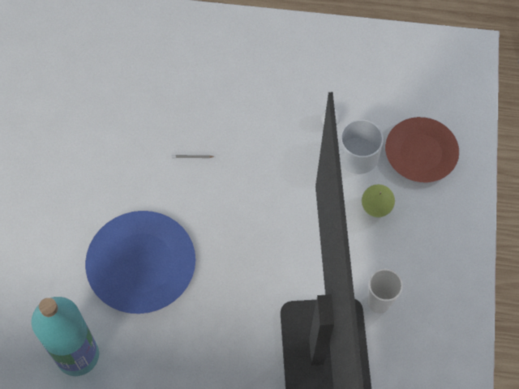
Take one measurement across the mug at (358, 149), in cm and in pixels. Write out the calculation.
Actual size: about 11.7 cm
Edges: (353, 173), (366, 120)
Apparent size = sqrt((366 - 353)^2 + (173 - 120)^2) = 55 px
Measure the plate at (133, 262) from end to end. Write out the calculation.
Actual size: about 22.7 cm
Edges: (85, 262), (195, 262)
Apparent size = 195 - 85 = 110 px
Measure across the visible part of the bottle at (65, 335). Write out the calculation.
Actual size: about 8.4 cm
Edges: (46, 349), (85, 321)
Apparent size = sqrt((85 - 46)^2 + (349 - 321)^2) = 48 px
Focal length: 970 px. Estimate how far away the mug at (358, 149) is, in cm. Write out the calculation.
Depth = focal length * actual size / apparent size = 970 * 11.7 / 55 = 206.3 cm
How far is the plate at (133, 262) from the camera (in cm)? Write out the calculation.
Depth = focal length * actual size / apparent size = 970 * 22.7 / 110 = 200.2 cm
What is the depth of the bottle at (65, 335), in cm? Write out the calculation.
Depth = focal length * actual size / apparent size = 970 * 8.4 / 48 = 169.8 cm
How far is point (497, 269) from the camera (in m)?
2.732
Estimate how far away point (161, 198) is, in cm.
208.8
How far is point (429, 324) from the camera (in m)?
1.972
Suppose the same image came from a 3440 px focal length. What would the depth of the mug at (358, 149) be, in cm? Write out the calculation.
Depth = focal length * actual size / apparent size = 3440 * 11.7 / 55 = 731.8 cm
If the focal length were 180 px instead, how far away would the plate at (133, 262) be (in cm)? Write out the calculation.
Depth = focal length * actual size / apparent size = 180 * 22.7 / 110 = 37.1 cm
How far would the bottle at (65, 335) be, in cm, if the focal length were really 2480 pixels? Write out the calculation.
Depth = focal length * actual size / apparent size = 2480 * 8.4 / 48 = 434.0 cm
